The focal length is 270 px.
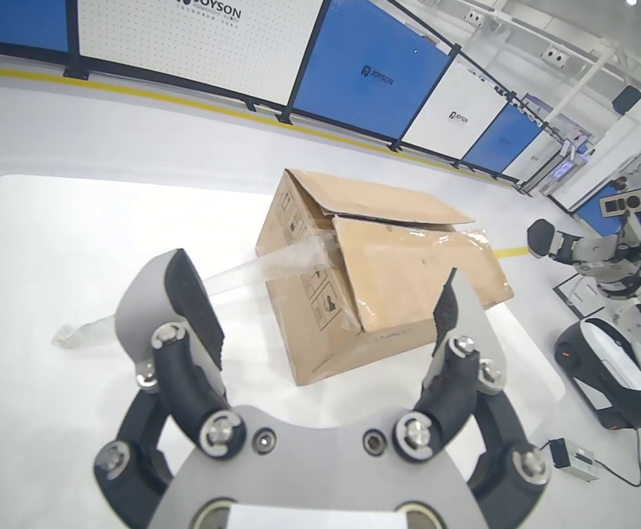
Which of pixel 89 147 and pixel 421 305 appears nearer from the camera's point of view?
pixel 421 305

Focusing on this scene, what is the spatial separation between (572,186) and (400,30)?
17.817ft

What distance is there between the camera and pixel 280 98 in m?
2.177

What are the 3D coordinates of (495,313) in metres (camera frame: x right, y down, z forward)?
(0.441, 0.123, 0.659)

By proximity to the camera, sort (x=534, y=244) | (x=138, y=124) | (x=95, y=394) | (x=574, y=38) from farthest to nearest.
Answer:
(x=574, y=38) → (x=138, y=124) → (x=534, y=244) → (x=95, y=394)

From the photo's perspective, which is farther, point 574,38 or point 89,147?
point 574,38

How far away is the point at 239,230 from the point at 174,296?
392mm

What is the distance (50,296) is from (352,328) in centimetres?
33.8

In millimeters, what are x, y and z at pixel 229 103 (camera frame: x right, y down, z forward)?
(-770, -1357, 2131)

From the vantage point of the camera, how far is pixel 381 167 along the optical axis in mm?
2641

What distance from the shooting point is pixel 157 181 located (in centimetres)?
128.4

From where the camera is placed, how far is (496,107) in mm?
3143

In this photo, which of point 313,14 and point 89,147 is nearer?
point 89,147

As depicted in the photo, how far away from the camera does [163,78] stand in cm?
177.2

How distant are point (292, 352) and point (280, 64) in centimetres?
234.4

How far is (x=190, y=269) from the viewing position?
110mm

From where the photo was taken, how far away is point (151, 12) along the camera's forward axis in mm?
1454

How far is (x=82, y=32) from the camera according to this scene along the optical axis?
1401mm

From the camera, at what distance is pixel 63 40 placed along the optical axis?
1347 mm

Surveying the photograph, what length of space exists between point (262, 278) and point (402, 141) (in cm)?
335.7

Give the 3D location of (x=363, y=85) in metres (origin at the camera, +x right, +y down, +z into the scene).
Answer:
(0.397, -1.645, 2.345)

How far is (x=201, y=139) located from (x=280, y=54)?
3.102 feet

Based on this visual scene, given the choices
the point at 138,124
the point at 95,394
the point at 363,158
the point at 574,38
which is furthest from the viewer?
the point at 574,38
